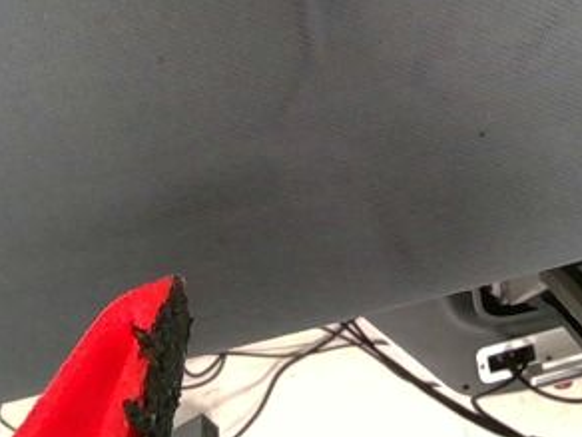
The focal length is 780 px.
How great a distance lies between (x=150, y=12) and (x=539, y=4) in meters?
0.079

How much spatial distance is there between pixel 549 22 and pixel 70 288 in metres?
0.121

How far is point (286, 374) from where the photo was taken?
1.371 metres

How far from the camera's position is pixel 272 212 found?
0.577 feet

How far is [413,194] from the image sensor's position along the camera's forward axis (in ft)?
0.580

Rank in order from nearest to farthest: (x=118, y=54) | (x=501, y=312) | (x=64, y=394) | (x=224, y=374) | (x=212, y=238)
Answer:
(x=64, y=394) → (x=118, y=54) → (x=212, y=238) → (x=501, y=312) → (x=224, y=374)

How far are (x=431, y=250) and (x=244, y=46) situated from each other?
0.220 ft

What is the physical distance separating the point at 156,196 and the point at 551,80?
9.0 centimetres

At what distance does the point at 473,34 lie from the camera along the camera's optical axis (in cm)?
15.8

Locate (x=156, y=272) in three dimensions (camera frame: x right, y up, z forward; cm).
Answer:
(-3.1, -1.2, 18.1)

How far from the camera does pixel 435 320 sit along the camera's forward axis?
0.940 metres

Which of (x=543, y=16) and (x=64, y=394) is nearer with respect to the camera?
(x=64, y=394)

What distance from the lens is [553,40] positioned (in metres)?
0.160

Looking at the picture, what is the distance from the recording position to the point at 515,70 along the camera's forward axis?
16.3 centimetres

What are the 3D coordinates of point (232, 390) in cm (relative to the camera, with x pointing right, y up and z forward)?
(-10.0, -29.2, 138.2)

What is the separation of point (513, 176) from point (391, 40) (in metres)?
0.045

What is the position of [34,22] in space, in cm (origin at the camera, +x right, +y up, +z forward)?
(-5.0, 3.8, 14.9)

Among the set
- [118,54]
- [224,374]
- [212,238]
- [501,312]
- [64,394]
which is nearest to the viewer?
[64,394]

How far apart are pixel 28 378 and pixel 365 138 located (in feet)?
0.326

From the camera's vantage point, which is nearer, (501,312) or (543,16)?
(543,16)

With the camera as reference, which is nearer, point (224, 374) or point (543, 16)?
point (543, 16)

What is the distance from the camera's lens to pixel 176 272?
0.182m

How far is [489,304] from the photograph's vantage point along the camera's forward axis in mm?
930
